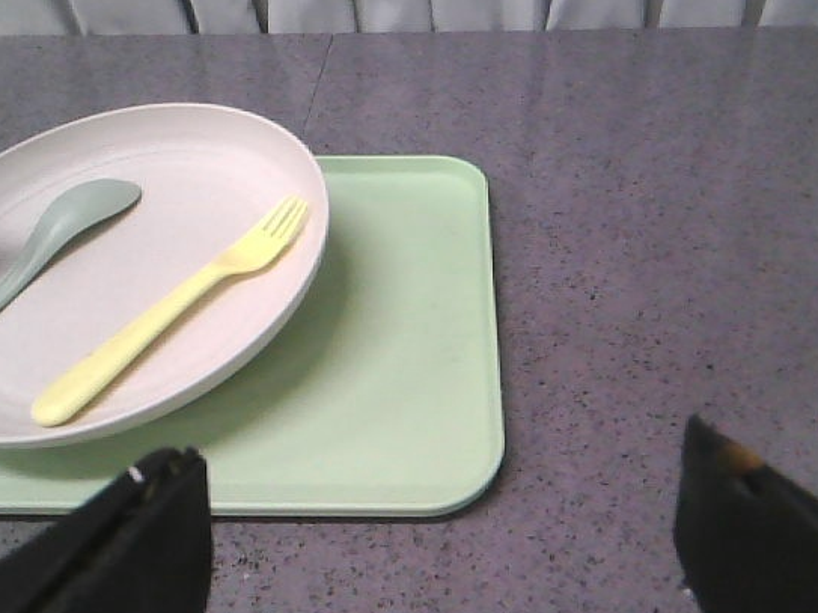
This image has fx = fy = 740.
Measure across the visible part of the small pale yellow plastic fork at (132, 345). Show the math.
Physical size ~ 17.3 cm
Endpoints: (36, 422), (306, 208)
Apparent size = sqrt((306 - 36)**2 + (422 - 208)**2) = 345 px
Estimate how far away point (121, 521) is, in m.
0.090
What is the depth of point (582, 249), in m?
0.433
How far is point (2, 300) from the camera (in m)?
0.393
